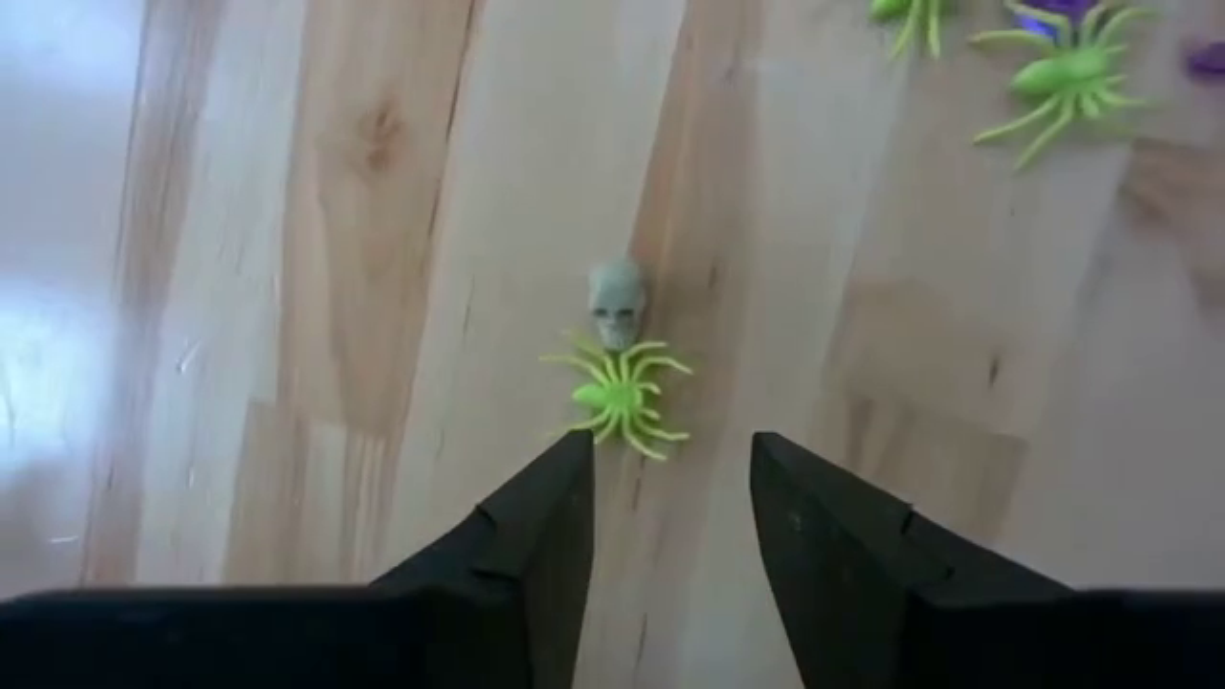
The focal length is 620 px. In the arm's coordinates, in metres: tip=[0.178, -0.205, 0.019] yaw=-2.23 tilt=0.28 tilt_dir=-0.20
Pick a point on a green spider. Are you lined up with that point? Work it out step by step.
Green spider: at (615, 395)
Spot straight below the gripper: (680, 424)
Error right in the image: about -0.015 m
Error up in the image: about 0.006 m
Image right, in the arm's axes = (cos(yaw), sin(yaw)) = (cos(-2.23), sin(-2.23)) = (-0.612, -0.790)
Image up, in the arm's axes = (-sin(yaw), cos(yaw)) = (0.790, -0.612)
Move = error right * image right + error up * image up = -0.015 * (-0.612, -0.790) + 0.006 * (0.790, -0.612) = (0.014, 0.008) m
Goal = tip + move = (0.178, -0.205) + (0.014, 0.008) = (0.192, -0.197) m
Length of the move = sqrt(0.014^2 + 0.008^2) = 0.016 m
Lined up (within 0.02 m)? 0.016 < 0.02, so yes
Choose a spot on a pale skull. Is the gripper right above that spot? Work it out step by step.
Pale skull: at (619, 289)
Spot straight below the gripper: (680, 424)
Error right in the image: about -0.013 m
Error up in the image: about 0.029 m
Image right, in the arm's axes = (cos(yaw), sin(yaw)) = (cos(-2.23), sin(-2.23)) = (-0.612, -0.790)
Image up, in the arm's axes = (-sin(yaw), cos(yaw)) = (0.790, -0.612)
Move = error right * image right + error up * image up = -0.013 * (-0.612, -0.790) + 0.029 * (0.790, -0.612) = (0.031, -0.007) m
Goal = tip + move = (0.178, -0.205) + (0.031, -0.007) = (0.209, -0.212) m
Length of the move = sqrt(0.031^2 + (-0.007)^2) = 0.032 m
Lined up (within 0.02 m)? 0.032 >= 0.02, so no
